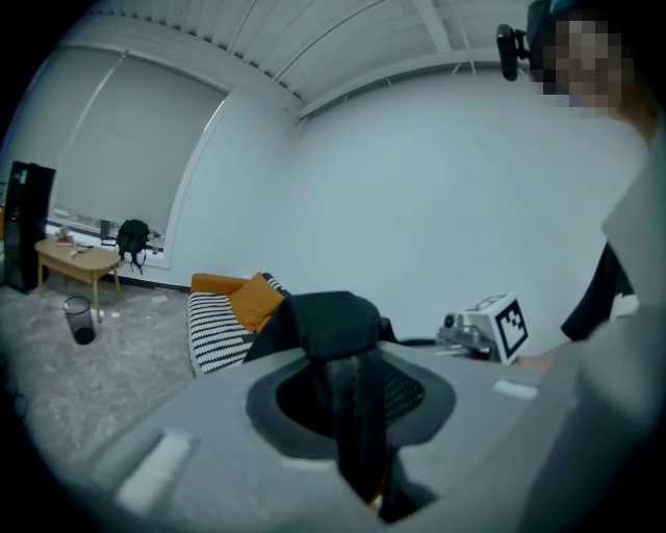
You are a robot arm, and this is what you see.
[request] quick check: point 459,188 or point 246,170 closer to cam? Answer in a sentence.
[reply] The nearer one is point 459,188.
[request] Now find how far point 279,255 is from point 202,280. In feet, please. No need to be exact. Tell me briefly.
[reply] approx 2 feet
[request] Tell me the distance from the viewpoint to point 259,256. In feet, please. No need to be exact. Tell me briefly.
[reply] Around 5 feet.
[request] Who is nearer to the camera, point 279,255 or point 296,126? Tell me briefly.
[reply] Point 279,255.
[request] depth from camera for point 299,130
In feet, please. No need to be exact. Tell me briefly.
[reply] 6 feet from the camera.
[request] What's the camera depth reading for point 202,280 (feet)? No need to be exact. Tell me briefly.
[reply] Roughly 3 feet.
